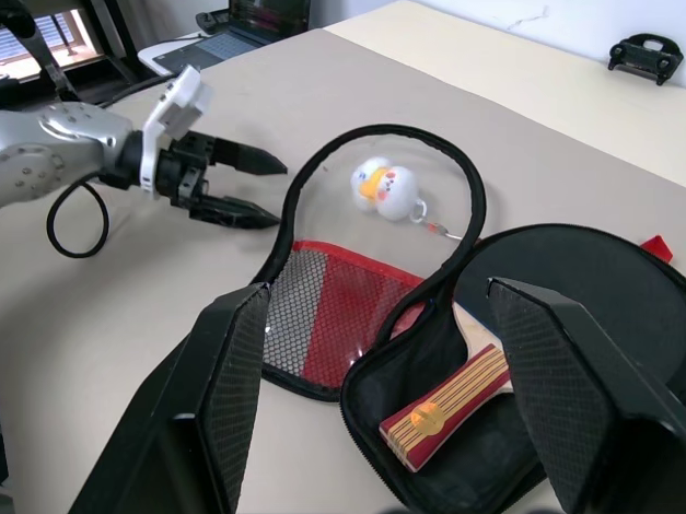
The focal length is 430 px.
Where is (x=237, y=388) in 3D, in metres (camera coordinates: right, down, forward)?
(-0.019, 0.023, 0.076)

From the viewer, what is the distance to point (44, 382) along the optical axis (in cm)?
31.4

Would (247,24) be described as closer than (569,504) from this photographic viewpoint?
No

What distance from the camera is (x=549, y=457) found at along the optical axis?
7.8cm

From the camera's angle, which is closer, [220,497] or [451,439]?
[220,497]

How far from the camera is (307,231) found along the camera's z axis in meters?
0.40

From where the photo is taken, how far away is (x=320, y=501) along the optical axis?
0.25 m

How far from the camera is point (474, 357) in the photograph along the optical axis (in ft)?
0.95

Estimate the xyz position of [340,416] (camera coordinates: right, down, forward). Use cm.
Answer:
(-0.1, 10.6, 28.5)

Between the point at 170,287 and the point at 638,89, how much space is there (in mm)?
624

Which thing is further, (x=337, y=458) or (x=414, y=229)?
(x=414, y=229)

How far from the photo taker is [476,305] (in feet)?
1.06

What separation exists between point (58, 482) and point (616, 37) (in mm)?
792

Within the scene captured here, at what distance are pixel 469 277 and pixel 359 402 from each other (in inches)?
5.35

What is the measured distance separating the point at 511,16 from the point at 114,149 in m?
0.65

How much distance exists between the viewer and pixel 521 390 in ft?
0.30

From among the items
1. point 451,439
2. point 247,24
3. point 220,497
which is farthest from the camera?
point 247,24

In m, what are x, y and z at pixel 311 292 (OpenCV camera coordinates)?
(-0.026, 0.029, 0.350)

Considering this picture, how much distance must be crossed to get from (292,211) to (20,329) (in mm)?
248

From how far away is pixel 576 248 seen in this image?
359 mm

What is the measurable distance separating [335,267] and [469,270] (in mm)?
109

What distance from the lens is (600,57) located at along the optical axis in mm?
627

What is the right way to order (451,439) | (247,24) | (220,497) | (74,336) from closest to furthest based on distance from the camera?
(220,497) → (451,439) → (74,336) → (247,24)
